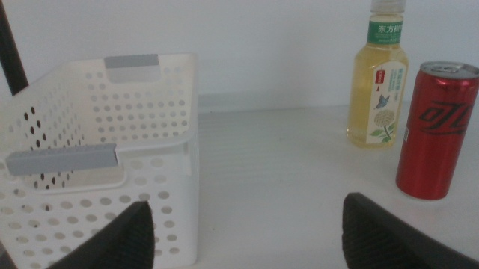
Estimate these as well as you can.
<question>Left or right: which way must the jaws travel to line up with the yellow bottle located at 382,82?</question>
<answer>I'd say right.</answer>
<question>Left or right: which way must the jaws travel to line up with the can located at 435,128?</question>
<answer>I'd say right.</answer>
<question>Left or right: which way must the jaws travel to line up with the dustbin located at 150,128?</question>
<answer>I'd say left.</answer>
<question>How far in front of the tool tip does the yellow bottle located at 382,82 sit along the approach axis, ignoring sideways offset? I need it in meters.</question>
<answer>Around 0.33 m forward.</answer>
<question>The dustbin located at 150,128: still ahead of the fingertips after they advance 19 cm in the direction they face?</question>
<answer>yep</answer>
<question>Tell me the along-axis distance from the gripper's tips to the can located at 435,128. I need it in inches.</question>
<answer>Around 8 in to go.</answer>
